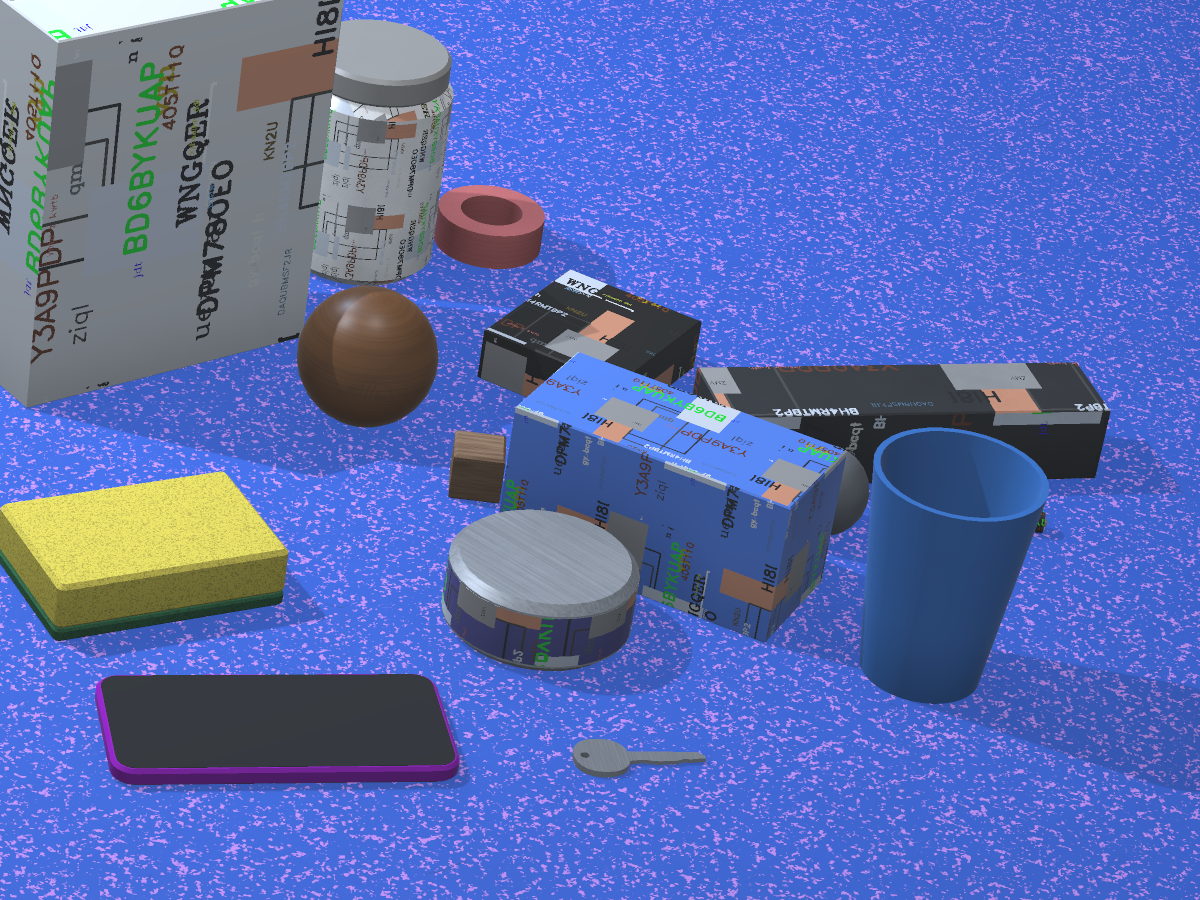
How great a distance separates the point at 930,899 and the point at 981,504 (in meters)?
0.215

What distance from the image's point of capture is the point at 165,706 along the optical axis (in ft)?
5.961

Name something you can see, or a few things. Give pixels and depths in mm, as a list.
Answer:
- block (477, 466): 1999 mm
- key (620, 759): 1840 mm

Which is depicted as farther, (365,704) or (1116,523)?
(1116,523)

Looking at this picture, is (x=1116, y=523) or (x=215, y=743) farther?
(x=1116, y=523)

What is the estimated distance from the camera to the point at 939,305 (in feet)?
7.354

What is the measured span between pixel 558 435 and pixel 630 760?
0.174m

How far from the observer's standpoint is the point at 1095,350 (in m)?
2.223

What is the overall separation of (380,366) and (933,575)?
0.296 m

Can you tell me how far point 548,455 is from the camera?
6.397 ft

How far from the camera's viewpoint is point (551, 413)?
1945 mm

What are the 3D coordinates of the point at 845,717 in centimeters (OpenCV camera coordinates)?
(10.7, 11.7, 189.8)

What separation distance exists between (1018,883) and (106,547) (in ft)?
1.372

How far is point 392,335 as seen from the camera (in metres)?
2.014

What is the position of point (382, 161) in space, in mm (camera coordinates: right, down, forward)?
(-107, -142, 2130)

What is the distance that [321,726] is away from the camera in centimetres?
182.1

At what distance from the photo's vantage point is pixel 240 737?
180.5 cm
